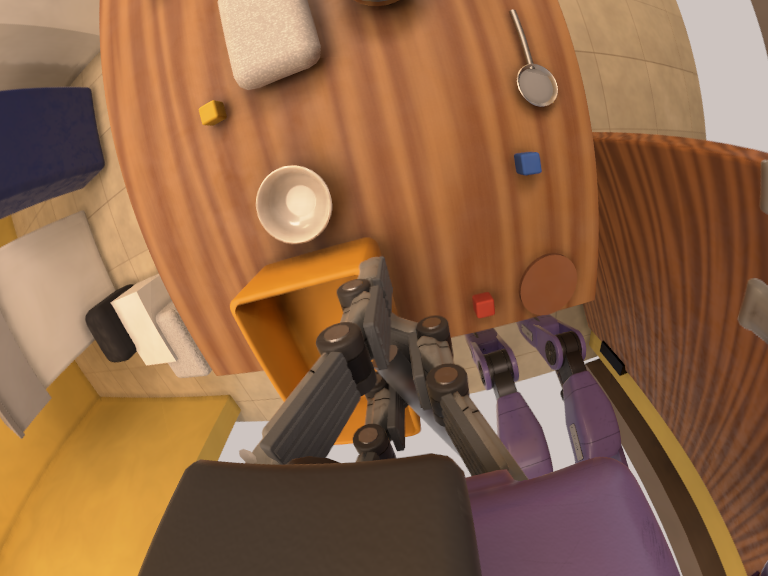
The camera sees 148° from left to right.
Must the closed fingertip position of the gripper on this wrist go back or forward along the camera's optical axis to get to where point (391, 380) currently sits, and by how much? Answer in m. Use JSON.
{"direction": "back", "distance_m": 0.024}

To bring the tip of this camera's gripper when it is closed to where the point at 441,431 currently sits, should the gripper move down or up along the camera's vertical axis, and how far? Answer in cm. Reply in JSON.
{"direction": "down", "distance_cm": 5.3}

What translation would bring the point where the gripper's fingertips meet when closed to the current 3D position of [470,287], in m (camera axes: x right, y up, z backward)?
(0.092, 0.024, -0.180)

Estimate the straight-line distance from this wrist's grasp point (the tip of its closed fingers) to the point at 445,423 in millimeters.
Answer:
63

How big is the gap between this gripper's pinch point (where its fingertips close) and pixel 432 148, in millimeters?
201

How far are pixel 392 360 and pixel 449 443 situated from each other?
0.07 m

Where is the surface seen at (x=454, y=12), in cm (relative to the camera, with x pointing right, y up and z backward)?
(7.0, 27.5, -20.0)

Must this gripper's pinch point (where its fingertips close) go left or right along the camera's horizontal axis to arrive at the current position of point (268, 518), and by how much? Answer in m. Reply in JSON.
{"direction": "left", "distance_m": 0.018}

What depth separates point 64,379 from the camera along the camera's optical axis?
1.34 meters

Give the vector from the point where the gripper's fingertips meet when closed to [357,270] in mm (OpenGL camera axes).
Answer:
(-29, 37, -77)

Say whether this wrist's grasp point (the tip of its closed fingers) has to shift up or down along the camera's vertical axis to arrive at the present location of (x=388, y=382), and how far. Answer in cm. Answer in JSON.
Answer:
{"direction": "down", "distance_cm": 2.0}

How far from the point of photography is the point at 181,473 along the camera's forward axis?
3.133 feet

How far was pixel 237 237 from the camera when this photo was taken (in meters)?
0.31

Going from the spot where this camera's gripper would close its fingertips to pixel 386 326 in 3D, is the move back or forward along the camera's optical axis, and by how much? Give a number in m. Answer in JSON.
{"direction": "back", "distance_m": 0.040}

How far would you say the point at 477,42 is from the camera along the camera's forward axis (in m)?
0.21

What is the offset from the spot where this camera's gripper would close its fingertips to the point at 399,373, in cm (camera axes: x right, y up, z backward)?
(-0.1, -1.5, 2.5)

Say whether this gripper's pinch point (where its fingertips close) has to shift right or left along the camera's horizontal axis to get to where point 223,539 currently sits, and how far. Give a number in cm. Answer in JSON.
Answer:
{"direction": "left", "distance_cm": 2.2}

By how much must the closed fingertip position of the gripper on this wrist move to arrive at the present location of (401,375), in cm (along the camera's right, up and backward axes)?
(0.0, -1.6, 2.5)
